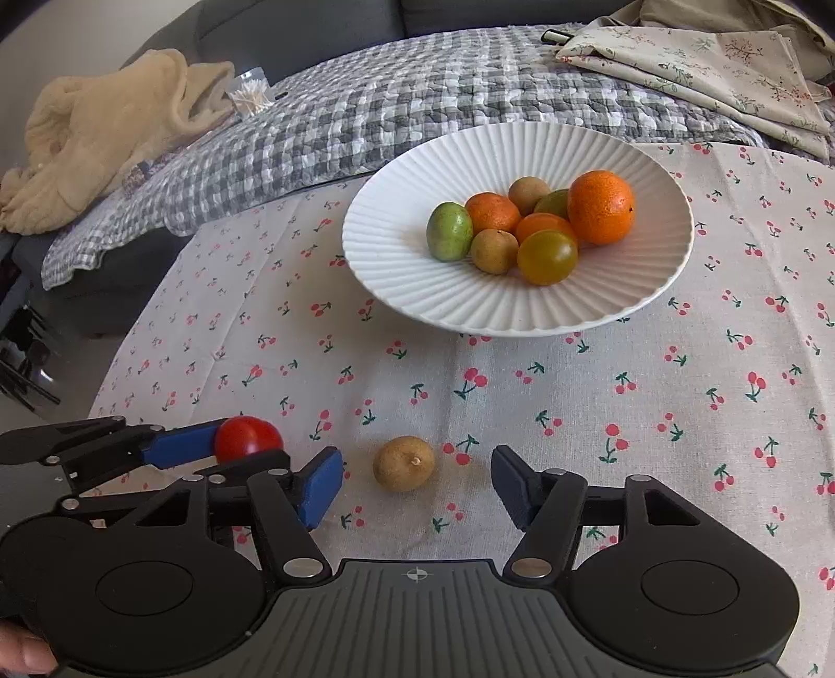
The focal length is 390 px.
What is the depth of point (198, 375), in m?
0.279
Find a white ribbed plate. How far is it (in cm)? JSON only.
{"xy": [619, 278], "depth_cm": 17.6}
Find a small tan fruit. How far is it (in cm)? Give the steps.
Location: (404, 462)
Opposite edges: (372, 464), (434, 464)
Span in pixels = 434 − 372 = 62 px
True span ≈ 2.8 cm
Depth = focal length × true span / span in pixels = 390 × 2.8 / 62 = 17.6 cm
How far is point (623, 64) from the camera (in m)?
0.259
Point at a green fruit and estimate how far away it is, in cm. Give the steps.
Location: (450, 225)
Opposite edges: (426, 231), (473, 231)
Span in pixels = 473 − 426 = 47 px
True span ≈ 2.7 cm
Depth = focal length × true span / span in pixels = 390 × 2.7 / 47 = 22.4 cm
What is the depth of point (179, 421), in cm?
25.7
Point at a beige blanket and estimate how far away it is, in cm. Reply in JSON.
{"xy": [137, 97], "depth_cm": 67.1}
